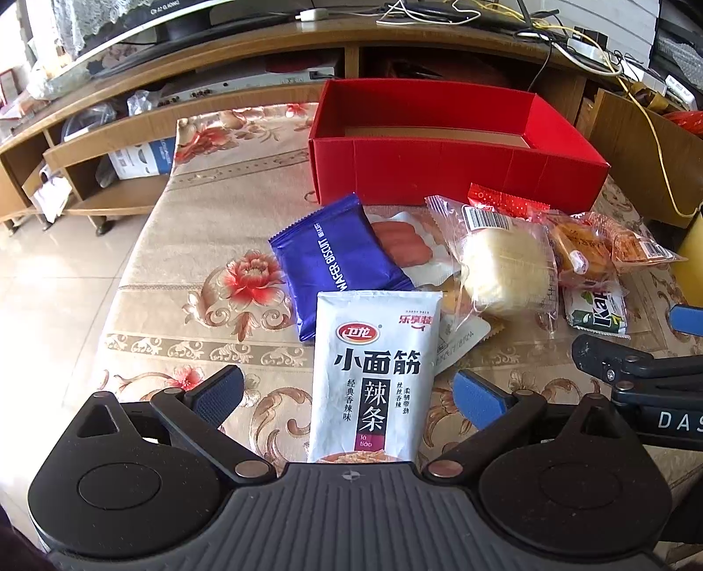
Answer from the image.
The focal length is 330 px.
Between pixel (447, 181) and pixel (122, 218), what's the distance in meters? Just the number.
0.863
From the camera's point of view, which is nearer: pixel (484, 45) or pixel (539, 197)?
pixel (539, 197)
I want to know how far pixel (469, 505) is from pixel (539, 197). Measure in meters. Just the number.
0.296
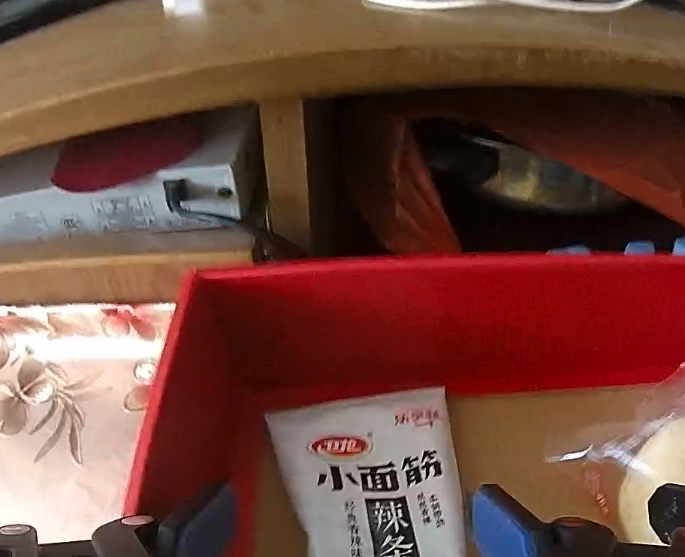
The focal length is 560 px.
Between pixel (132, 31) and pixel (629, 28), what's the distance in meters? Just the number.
0.251
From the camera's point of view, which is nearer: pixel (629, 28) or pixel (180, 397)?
pixel (180, 397)
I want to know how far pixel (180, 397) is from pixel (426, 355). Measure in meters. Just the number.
0.099
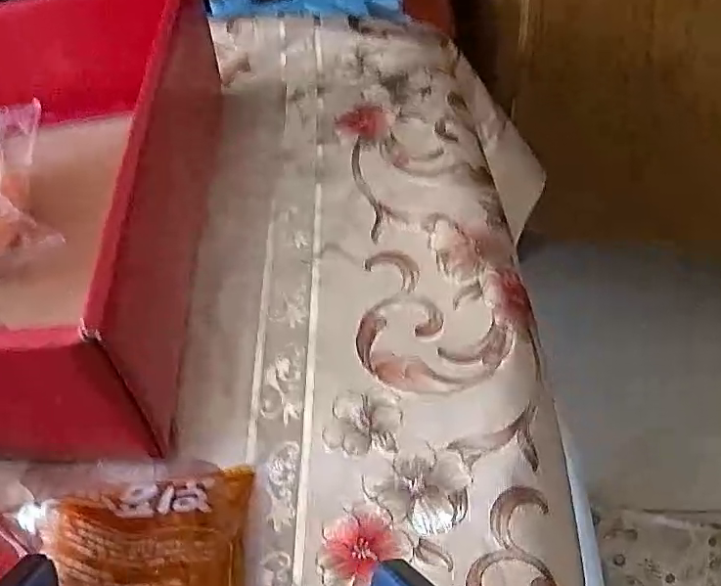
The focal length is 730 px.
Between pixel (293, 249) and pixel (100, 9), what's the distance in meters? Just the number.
0.135
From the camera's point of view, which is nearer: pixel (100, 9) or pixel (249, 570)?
pixel (249, 570)
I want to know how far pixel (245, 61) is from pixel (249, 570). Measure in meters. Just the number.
0.232
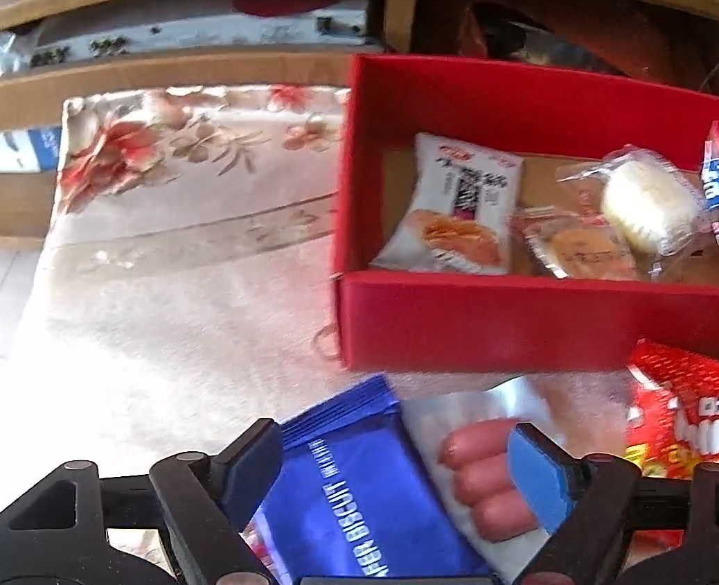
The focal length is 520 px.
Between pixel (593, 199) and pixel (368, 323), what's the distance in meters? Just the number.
0.177
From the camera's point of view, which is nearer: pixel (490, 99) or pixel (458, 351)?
pixel (458, 351)
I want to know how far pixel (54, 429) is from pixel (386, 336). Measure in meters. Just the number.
0.167
